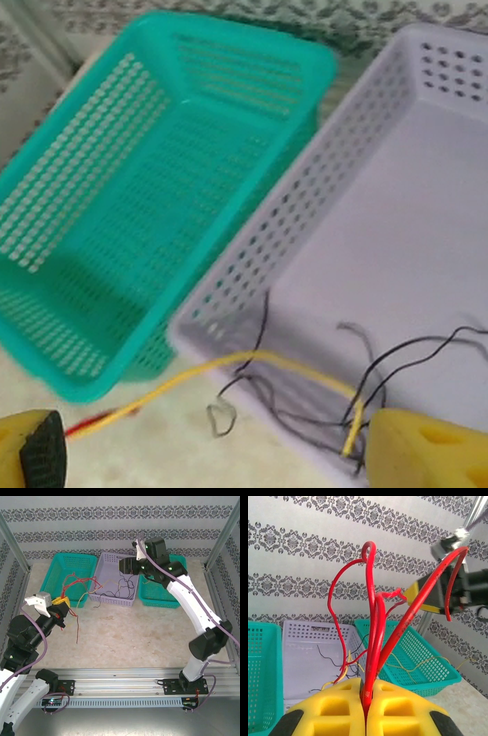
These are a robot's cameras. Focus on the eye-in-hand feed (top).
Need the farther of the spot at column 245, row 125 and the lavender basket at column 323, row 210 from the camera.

The spot at column 245, row 125.

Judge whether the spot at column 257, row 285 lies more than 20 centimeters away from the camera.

Yes.

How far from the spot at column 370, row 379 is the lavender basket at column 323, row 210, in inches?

~6.1 inches.

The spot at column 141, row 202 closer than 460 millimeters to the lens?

No.

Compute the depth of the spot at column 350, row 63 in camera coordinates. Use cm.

~54.6 centimeters.

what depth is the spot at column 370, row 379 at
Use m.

~0.420 meters.

